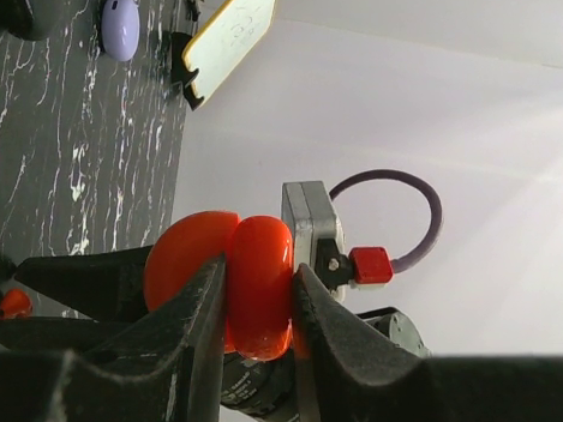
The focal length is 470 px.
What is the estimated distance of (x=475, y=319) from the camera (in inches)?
36.97

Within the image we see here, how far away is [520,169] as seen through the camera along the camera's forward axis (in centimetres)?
96.8

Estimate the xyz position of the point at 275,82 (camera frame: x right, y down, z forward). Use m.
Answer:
(-0.012, -0.257, 0.937)

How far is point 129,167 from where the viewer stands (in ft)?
1.594

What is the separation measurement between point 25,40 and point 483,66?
95.0cm

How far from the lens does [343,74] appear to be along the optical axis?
3.123 feet

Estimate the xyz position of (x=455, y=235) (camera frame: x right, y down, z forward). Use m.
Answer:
(0.345, 0.049, 0.946)

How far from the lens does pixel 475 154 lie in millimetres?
963

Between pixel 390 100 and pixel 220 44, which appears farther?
pixel 390 100

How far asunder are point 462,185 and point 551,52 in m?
0.326

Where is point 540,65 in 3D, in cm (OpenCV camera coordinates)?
(54.2, -30.5, 99.3)

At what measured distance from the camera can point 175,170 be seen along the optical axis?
84.9 cm

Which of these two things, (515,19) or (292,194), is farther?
(515,19)

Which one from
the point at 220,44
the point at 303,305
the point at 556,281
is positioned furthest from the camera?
the point at 556,281

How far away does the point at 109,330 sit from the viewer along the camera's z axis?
0.224 m

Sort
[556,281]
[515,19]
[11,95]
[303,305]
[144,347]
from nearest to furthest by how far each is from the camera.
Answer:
[144,347] → [303,305] → [11,95] → [515,19] → [556,281]

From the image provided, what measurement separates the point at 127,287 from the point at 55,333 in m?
0.056

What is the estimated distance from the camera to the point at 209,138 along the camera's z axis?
915 mm

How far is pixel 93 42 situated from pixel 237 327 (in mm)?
276

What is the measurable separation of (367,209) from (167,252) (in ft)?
2.660

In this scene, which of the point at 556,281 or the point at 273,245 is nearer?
the point at 273,245

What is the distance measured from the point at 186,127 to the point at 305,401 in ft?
2.826

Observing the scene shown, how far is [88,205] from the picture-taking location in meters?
0.367
